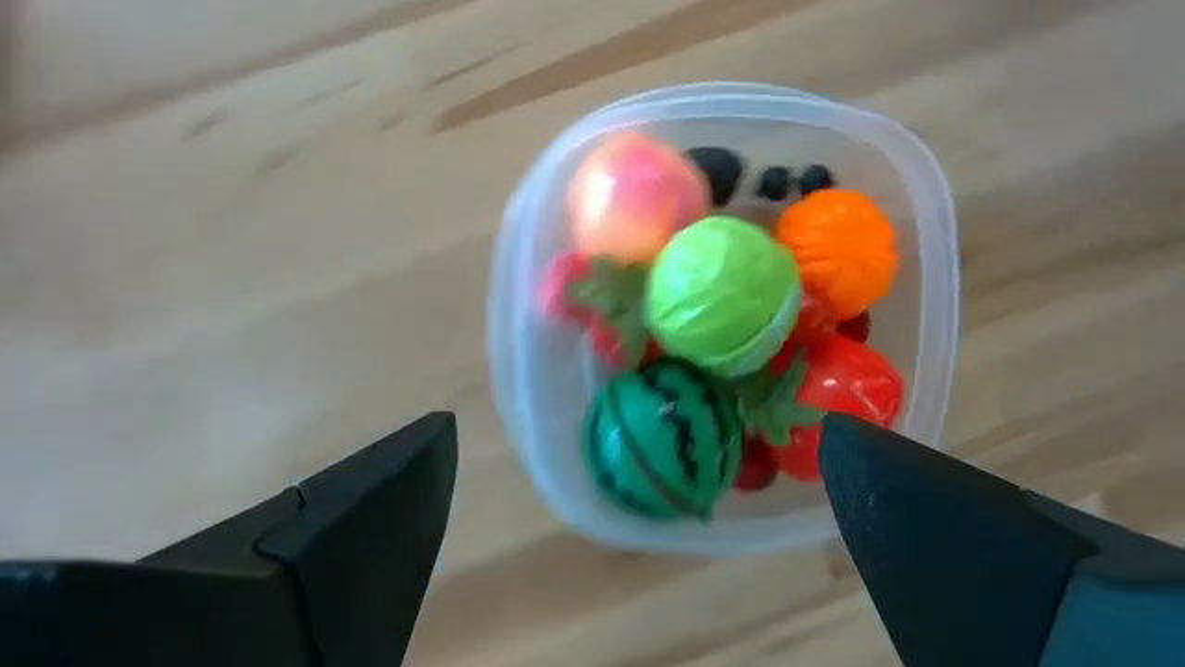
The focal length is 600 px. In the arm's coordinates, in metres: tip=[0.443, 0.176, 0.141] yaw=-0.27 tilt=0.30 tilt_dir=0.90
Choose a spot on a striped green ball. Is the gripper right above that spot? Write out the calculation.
Striped green ball: pixel (658, 445)
Where the gripper would land: (581, 359)
Offset right in the image ~ 0.021 m
Offset up in the image ~ -0.024 m
Image right, in the arm's axes = (cos(yaw), sin(yaw)) = (cos(-0.27), sin(-0.27)) = (0.964, -0.267)
Image up, in the arm's axes = (-sin(yaw), cos(yaw)) = (0.267, 0.964)
Move = offset right * image right + offset up * image up = 0.021 * (0.964, -0.267) + (-0.024) * (0.267, 0.964) = (0.014, -0.029) m
Goal = tip + move = (0.443, 0.176) + (0.014, -0.029) = (0.457, 0.147) m
Distance to move = sqrt(0.014**2 + (-0.029)**2) = 0.032 m
Lined up (within 0.02 m)? 0.032 >= 0.02, so no
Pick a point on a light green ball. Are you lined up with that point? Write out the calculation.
Light green ball: pixel (723, 299)
Where the gripper would land: (581, 359)
Offset right in the image ~ 0.037 m
Offset up in the image ~ 0.026 m
Image right, in the arm's axes = (cos(yaw), sin(yaw)) = (cos(-0.27), sin(-0.27)) = (0.964, -0.267)
Image up, in the arm's axes = (-sin(yaw), cos(yaw)) = (0.267, 0.964)
Move = offset right * image right + offset up * image up = 0.037 * (0.964, -0.267) + 0.026 * (0.267, 0.964) = (0.043, 0.015) m
Goal = tip + move = (0.443, 0.176) + (0.043, 0.015) = (0.486, 0.191) m
Distance to move = sqrt(0.043**2 + 0.015**2) = 0.046 m
Lined up (within 0.02 m)? 0.046 >= 0.02, so no
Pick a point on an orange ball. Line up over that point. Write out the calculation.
Orange ball: pixel (837, 243)
Where the gripper would land: (581, 359)
Offset right in the image ~ 0.090 m
Offset up in the image ~ 0.046 m
Image right, in the arm's axes = (cos(yaw), sin(yaw)) = (cos(-0.27), sin(-0.27)) = (0.964, -0.267)
Image up, in the arm's axes = (-sin(yaw), cos(yaw)) = (0.267, 0.964)
Move = offset right * image right + offset up * image up = 0.090 * (0.964, -0.267) + 0.046 * (0.267, 0.964) = (0.099, 0.020) m
Goal = tip + move = (0.443, 0.176) + (0.099, 0.020) = (0.542, 0.196) m
Distance to move = sqrt(0.099**2 + 0.020**2) = 0.101 m
Lined up to begin with (within 0.02 m)? 0.101 >= 0.02, so no
